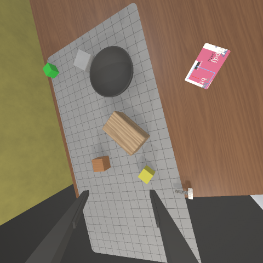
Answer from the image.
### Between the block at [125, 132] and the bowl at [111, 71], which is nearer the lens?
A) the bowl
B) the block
B) the block

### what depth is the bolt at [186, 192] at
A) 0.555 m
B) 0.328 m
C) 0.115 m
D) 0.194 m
B) 0.328 m

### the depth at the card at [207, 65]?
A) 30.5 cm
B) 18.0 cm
A) 30.5 cm

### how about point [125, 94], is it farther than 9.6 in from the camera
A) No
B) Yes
B) Yes

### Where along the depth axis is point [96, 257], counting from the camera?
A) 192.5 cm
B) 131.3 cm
B) 131.3 cm

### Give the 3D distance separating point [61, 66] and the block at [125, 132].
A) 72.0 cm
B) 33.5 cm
B) 33.5 cm

